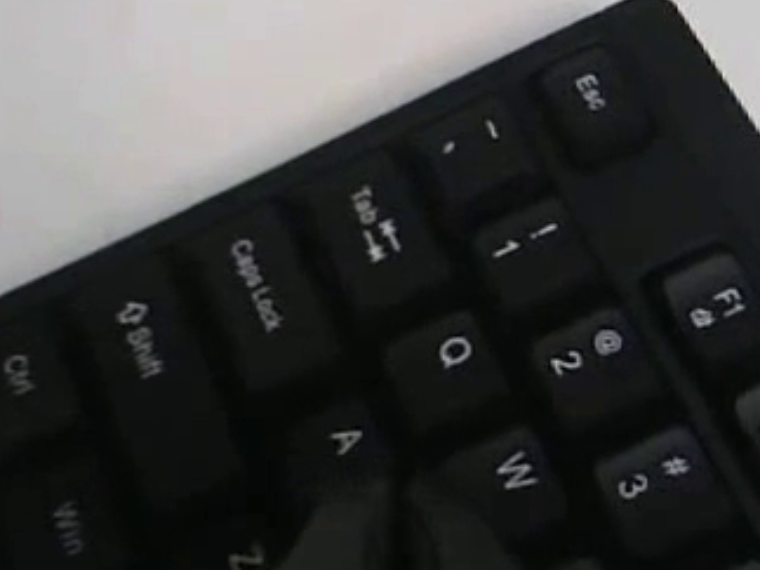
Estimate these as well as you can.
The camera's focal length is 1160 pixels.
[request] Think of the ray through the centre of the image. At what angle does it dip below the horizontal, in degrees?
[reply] 67
